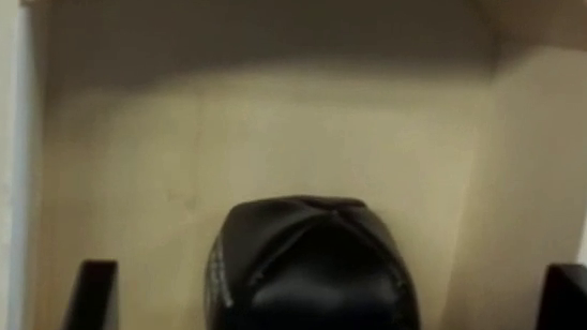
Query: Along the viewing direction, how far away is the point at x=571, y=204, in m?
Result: The point at x=571, y=204 lies at roughly 0.190 m from the camera.
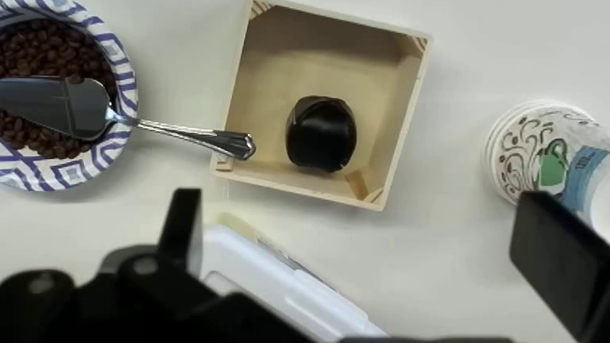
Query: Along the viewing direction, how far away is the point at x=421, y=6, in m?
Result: The point at x=421, y=6 lies at roughly 0.460 m from the camera.
